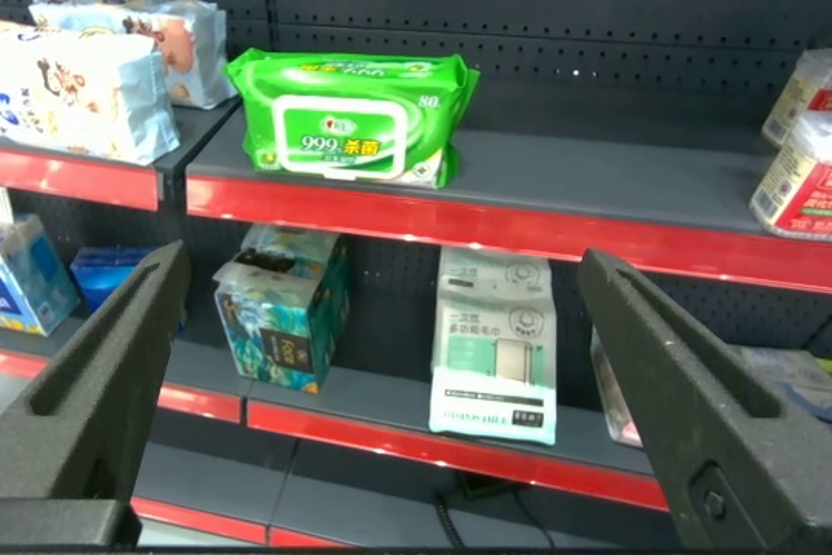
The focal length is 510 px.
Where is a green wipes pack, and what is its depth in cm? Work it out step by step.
Pixel: (355, 114)
Edge pixels: (247, 115), (458, 121)
Apparent size = sqrt((458 - 247)^2 + (121 - 115)^2) = 211 px
Physical size: about 17.8 cm
Distance from the camera = focal length * physical size / apparent size = 510 * 17.8 / 211 = 43.0 cm
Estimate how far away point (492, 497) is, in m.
0.971
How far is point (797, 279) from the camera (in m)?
0.418
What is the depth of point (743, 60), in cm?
57.9
